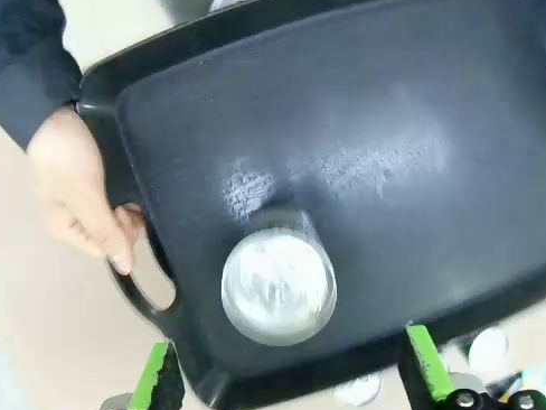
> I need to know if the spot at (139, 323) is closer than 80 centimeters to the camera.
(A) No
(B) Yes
B
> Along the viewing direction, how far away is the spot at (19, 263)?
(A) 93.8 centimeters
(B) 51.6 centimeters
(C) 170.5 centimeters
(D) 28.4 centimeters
B
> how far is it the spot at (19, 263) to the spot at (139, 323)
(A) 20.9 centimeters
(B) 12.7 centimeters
A
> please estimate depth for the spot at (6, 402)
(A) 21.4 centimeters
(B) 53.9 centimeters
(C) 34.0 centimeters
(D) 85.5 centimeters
B
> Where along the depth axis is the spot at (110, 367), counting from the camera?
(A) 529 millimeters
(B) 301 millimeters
A
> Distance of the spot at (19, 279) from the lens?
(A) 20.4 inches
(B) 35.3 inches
A
